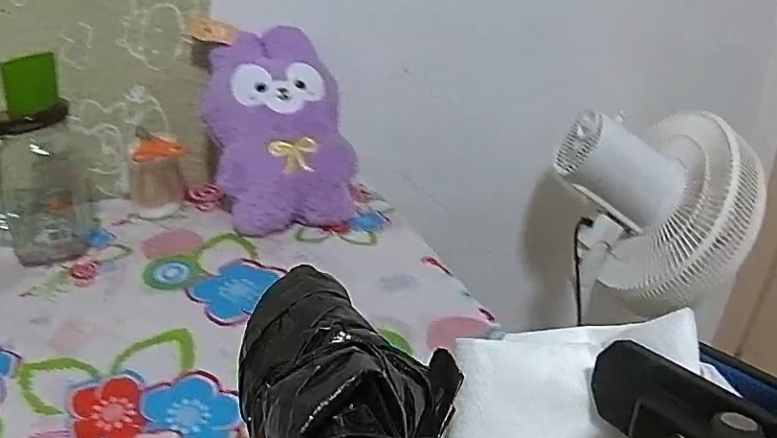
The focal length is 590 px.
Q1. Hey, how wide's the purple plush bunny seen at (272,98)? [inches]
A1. 4.6 in or so.

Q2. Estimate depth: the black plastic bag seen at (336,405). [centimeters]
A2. Roughly 11.1 cm.

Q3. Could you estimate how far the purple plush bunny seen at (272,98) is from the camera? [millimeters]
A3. It's 532 mm away.

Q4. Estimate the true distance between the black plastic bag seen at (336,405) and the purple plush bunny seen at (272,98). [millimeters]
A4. ~475 mm

